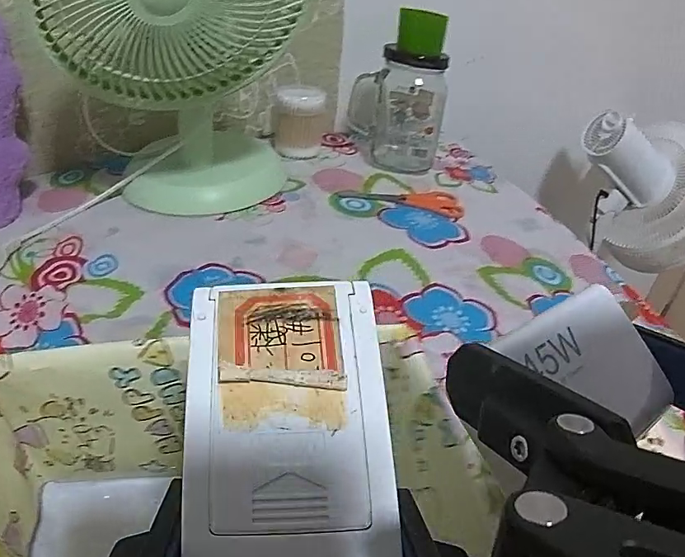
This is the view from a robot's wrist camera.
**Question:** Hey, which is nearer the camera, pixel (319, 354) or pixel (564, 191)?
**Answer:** pixel (319, 354)

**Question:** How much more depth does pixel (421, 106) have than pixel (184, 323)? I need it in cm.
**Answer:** 19.1

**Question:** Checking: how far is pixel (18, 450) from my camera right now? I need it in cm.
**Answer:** 18.8

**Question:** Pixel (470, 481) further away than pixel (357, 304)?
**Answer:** yes

